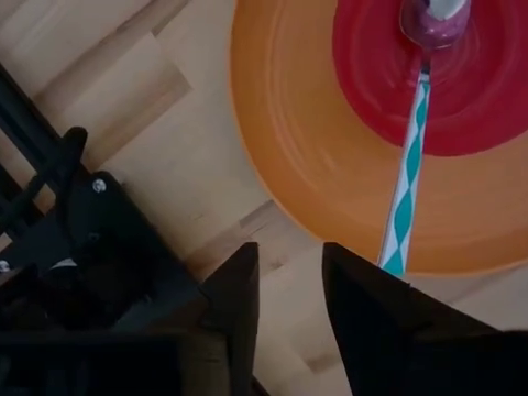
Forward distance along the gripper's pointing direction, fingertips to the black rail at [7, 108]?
15.7 cm ahead.
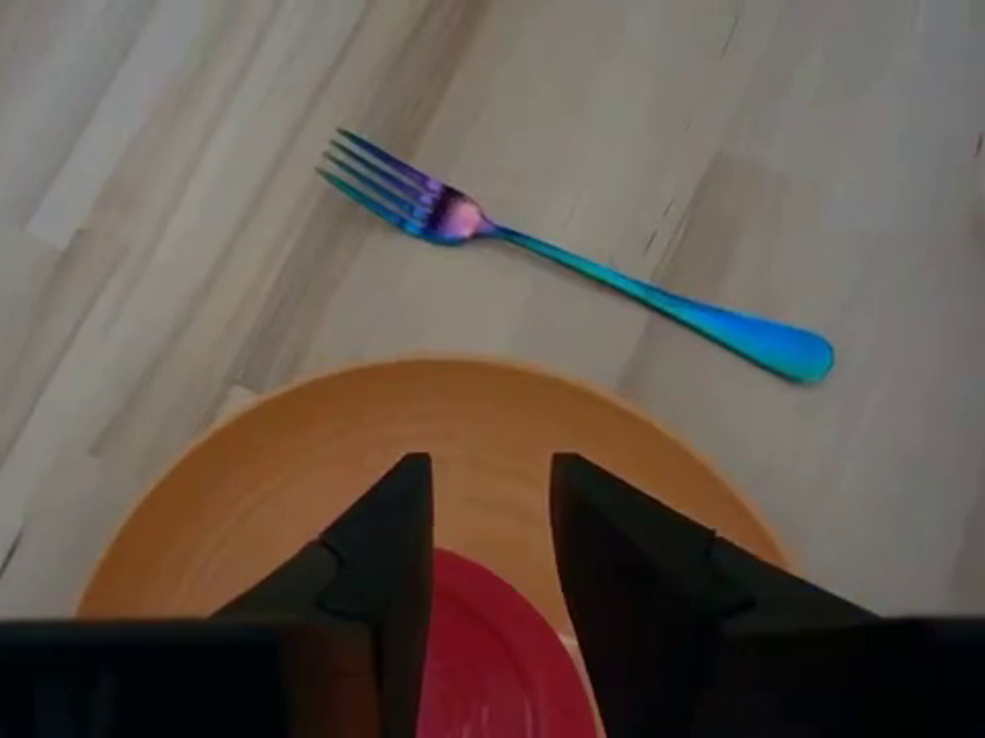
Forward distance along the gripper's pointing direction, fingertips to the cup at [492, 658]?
8.2 cm ahead.
